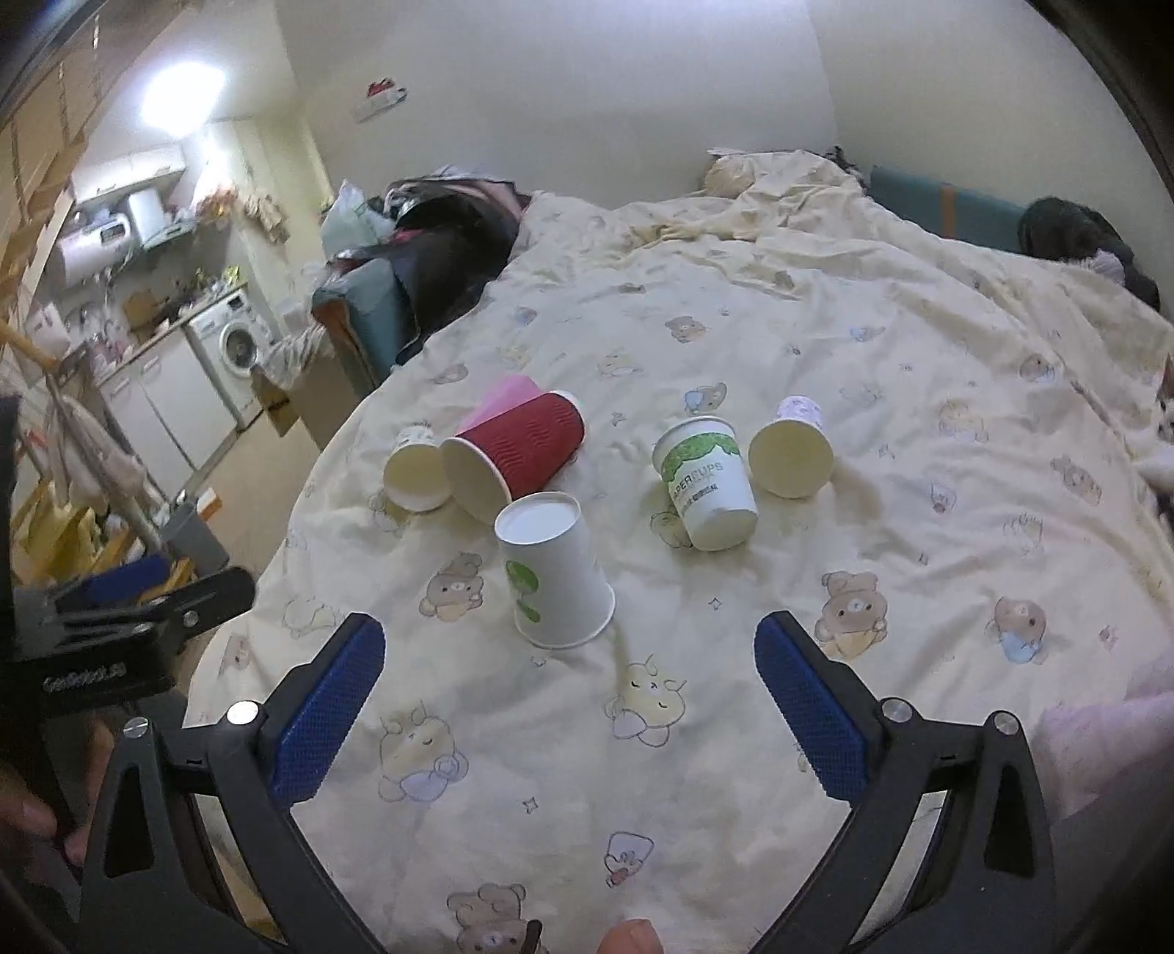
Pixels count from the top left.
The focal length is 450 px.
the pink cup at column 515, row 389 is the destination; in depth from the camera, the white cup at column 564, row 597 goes farther
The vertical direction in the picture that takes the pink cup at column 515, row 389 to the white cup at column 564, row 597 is down.
